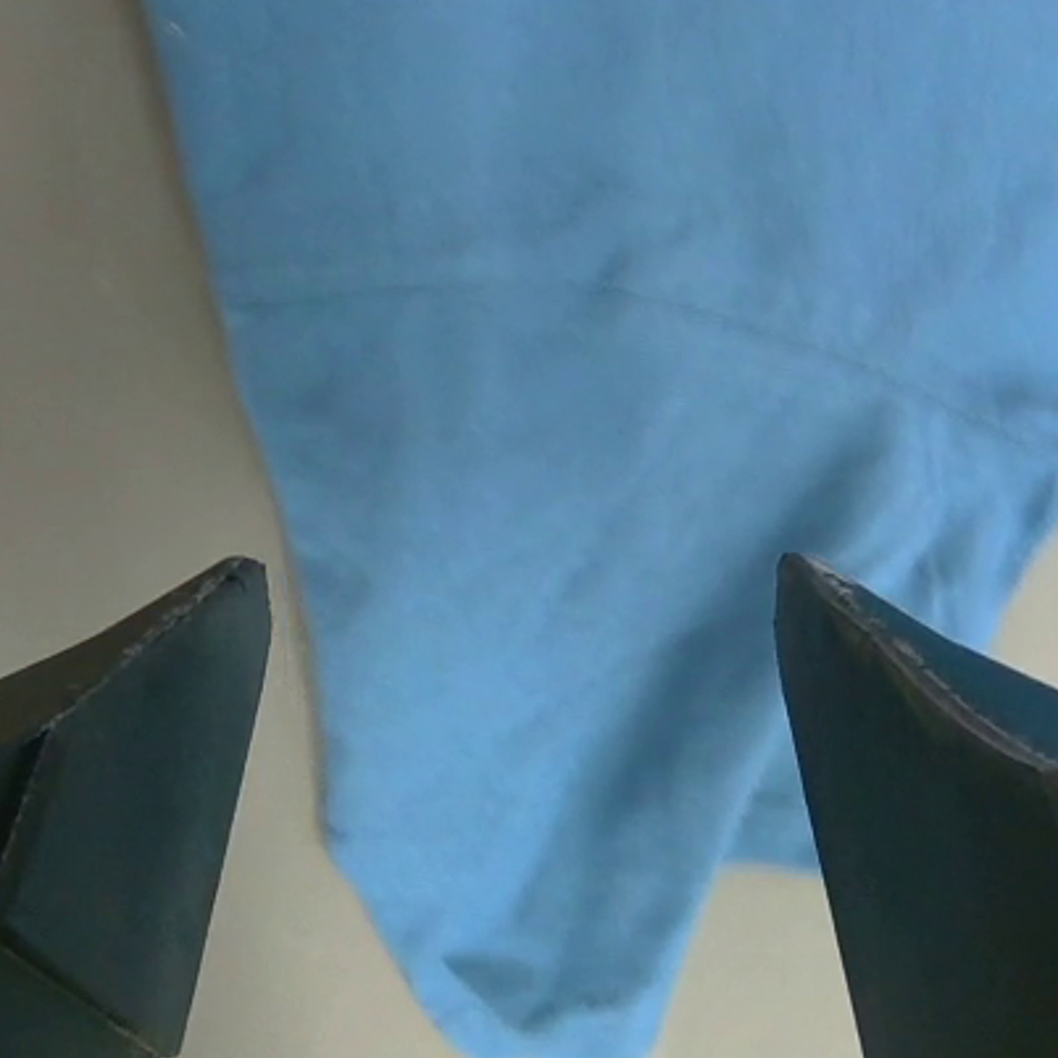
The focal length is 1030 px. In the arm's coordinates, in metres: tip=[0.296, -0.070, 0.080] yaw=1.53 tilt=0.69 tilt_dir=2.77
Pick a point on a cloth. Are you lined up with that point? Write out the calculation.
Cloth: at (711, 196)
Spot straight below the gripper: (443, 478)
Offset right in the picture ≈ 0.055 m
Offset up in the picture ≈ 0.055 m
Picture right, in the arm's axes = (cos(yaw), sin(yaw)) = (cos(1.53), sin(1.53)) = (0.041, 0.999)
Picture up, in the arm's axes = (-sin(yaw), cos(yaw)) = (-0.999, 0.041)
Move = offset right × picture right + offset up × picture up = 0.055 × (0.041, 0.999) + 0.055 × (-0.999, 0.041) = (-0.053, 0.057) m
Target = tip + move = (0.296, -0.070) + (-0.053, 0.057) = (0.243, -0.013) m
Length of the move = √((-0.053)² + 0.057²) = 0.078 m
Lined up (within 0.02 m)? 0.078 ≥ 0.02, so no
